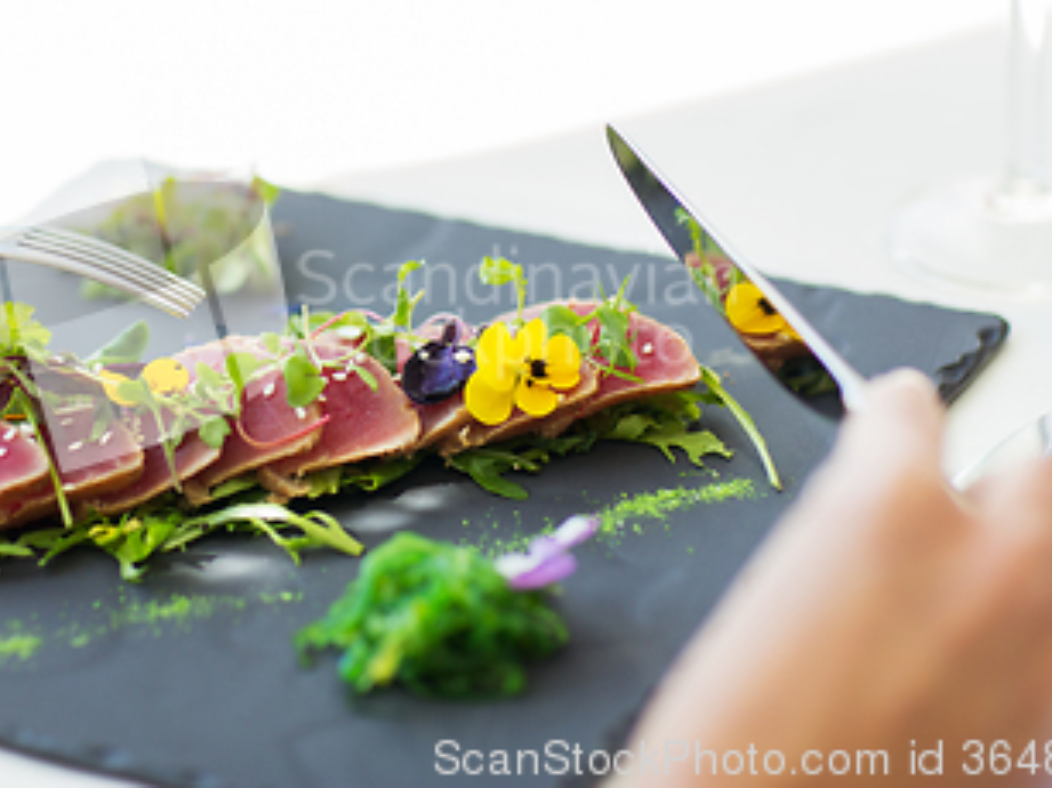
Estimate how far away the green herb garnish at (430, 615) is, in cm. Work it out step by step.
Endpoints: (296, 637), (568, 637)
Real size ≈ 6.2 cm
Apparent size = 568 - 296 = 272 px
Focal length ≈ 3040 px
Depth = focal length · real size / apparent size = 3040 · 6.2 / 272 = 69.3 cm
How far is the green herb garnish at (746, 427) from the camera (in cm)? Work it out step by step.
Endpoints: (703, 364), (782, 485)
Real size ≈ 3.7 cm
Apparent size = √((782 - 703)² + (485 - 364)²) = 145 px
Depth = focal length · real size / apparent size = 3040 · 3.7 / 145 = 77.6 cm
